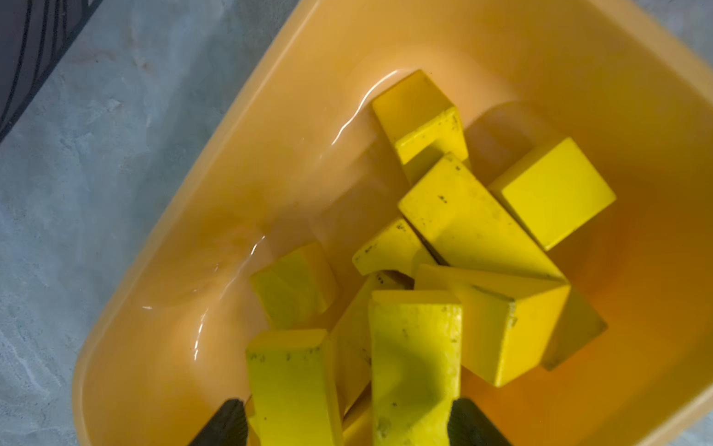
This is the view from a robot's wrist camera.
Distance of the tub at 531,25 from the lens? I need it in centimetres. A rough figure will do. Say it as you would aloud.
=> twelve centimetres
Distance of the surface at 91,101 from the lens? I need it in centimetres. A rough figure will do. Say it as you would aloud.
=> nineteen centimetres
Distance of the surface at 7,140 from the lens? I need it in centimetres. A rough figure will do. Say it as you would aloud.
=> twenty-one centimetres
Distance of the surface at 111,424 from the lens? I need it in centimetres. A rough figure will do. Say it as you would aloud.
=> fourteen centimetres
